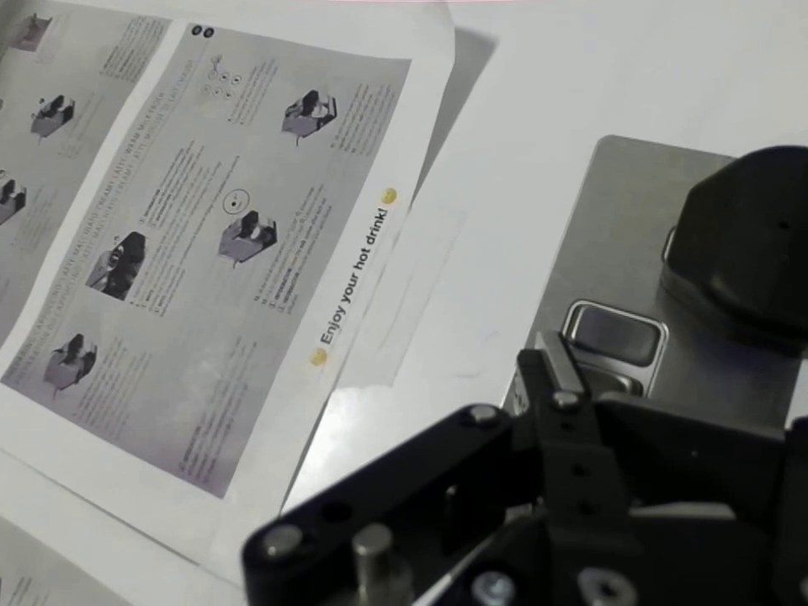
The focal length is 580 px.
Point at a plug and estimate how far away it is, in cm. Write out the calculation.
Position in the image: (780, 237)
Opposite edges: (746, 323), (795, 145)
Span in the image = √((795 − 746)² + (323 − 145)²) = 185 px
Physical span ≈ 4.9 cm
Depth = focal length × physical span ÷ span in the image = 580 × 4.9 ÷ 185 = 15.4 cm
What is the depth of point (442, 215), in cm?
20.3
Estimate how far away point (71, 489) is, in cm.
21.0
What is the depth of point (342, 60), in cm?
23.5
